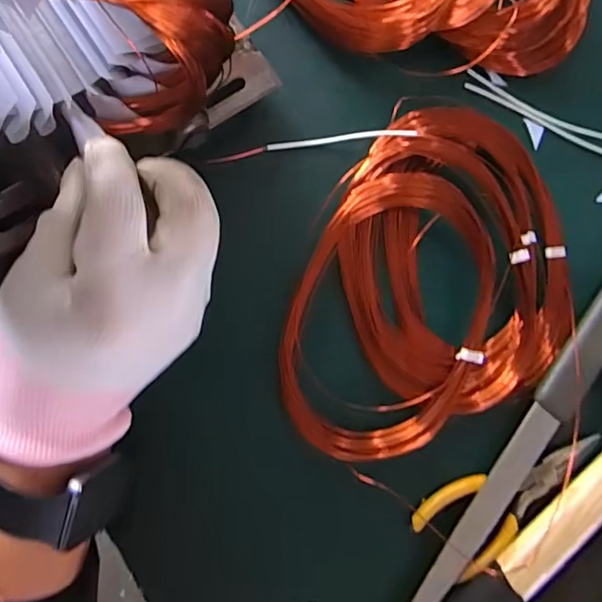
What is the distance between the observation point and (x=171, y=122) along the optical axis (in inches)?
8.95

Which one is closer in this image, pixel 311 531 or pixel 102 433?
pixel 102 433

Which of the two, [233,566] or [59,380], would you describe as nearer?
[59,380]

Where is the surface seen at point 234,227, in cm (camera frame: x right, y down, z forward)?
(-4.6, -5.2, 34.8)

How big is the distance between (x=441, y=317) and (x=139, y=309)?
200 mm

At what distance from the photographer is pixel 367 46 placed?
313mm

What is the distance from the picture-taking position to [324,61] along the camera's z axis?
0.321m

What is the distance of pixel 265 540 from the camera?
0.323 metres

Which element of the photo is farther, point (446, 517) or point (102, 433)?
point (446, 517)

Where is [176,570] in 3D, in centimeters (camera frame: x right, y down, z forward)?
(-7.2, 14.8, 31.0)

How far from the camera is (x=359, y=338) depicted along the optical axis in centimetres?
31.7

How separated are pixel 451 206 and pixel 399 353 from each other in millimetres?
93

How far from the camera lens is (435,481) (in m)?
0.330

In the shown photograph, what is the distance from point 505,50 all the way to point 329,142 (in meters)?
0.131

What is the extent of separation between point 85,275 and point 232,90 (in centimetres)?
15.4

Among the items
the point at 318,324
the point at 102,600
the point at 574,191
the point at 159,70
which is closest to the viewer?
the point at 159,70

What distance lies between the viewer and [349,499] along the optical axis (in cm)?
33.0

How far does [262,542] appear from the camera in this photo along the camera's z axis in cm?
32.2

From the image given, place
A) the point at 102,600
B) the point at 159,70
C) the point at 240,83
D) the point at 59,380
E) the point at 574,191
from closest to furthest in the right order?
1. the point at 59,380
2. the point at 159,70
3. the point at 240,83
4. the point at 574,191
5. the point at 102,600

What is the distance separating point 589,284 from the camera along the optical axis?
349 mm

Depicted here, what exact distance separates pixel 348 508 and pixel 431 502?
4.7 cm

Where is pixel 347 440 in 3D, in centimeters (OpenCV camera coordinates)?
(2.4, 7.5, 31.0)

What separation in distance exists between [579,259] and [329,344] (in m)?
0.173
